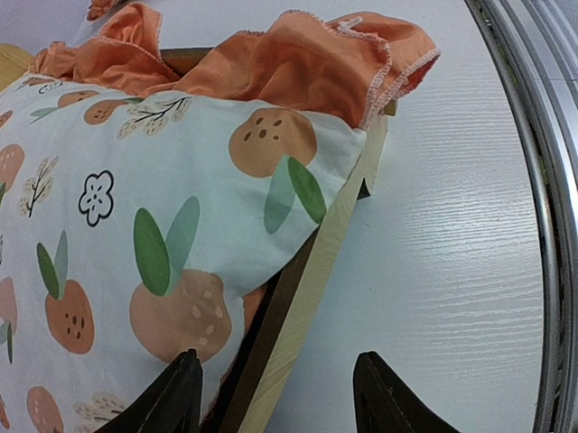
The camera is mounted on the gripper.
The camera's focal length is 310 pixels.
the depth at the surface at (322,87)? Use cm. Approximately 13.0 cm.
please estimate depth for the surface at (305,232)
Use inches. Approximately 4.8 in.
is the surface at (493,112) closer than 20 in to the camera Yes.
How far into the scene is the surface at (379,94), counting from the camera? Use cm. Approximately 11.3 cm.
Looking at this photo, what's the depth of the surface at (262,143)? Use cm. Approximately 12.1 cm.
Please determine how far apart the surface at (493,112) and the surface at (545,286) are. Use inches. Approximately 6.0 in.
